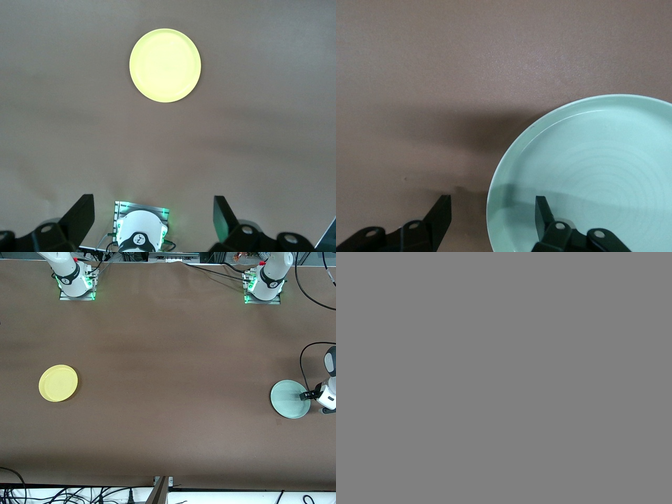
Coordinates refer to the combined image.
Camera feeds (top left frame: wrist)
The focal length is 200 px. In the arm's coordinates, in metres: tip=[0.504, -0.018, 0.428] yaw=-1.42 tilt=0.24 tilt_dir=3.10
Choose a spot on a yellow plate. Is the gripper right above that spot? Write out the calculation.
Yellow plate: at (165, 65)
Spot straight below the gripper: (170, 94)
Error right in the picture ≈ -0.012 m
Error up in the picture ≈ 0.079 m
Picture right, in the arm's axes = (cos(yaw), sin(yaw)) = (cos(-1.42), sin(-1.42)) = (0.150, -0.989)
Picture up, in the arm's axes = (-sin(yaw), cos(yaw)) = (0.989, 0.150)
Move = error right * picture right + error up * picture up = -0.012 * (0.150, -0.989) + 0.079 * (0.989, 0.150) = (0.076, 0.024) m
New position = tip + move = (0.504, -0.018) + (0.076, 0.024) = (0.580, 0.006) m
Distance to move = sqrt(0.076^2 + 0.024^2) = 0.080 m
Lined up (within 0.02 m)? 0.080 >= 0.02, so no
